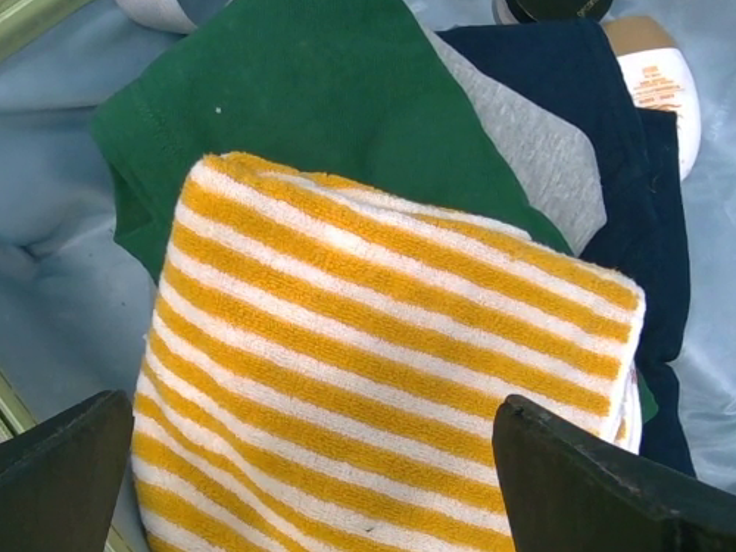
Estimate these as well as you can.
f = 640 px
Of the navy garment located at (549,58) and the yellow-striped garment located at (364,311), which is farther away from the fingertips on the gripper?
the navy garment
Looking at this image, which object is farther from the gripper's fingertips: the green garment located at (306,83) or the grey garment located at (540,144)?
the grey garment
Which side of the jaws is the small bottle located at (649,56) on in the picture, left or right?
right
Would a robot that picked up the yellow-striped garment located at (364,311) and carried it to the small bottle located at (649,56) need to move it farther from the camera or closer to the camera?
farther
